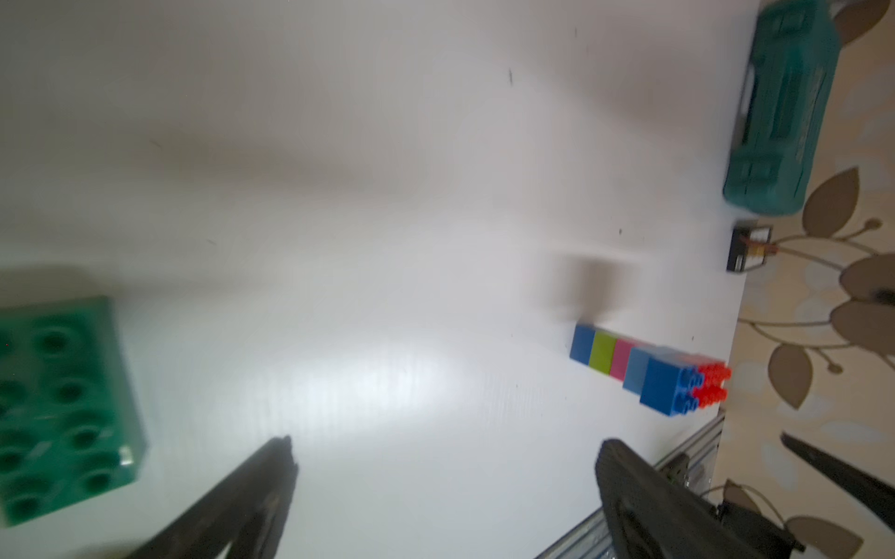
Under 500 mm from my fingertips to the green brick at 604,340? Yep
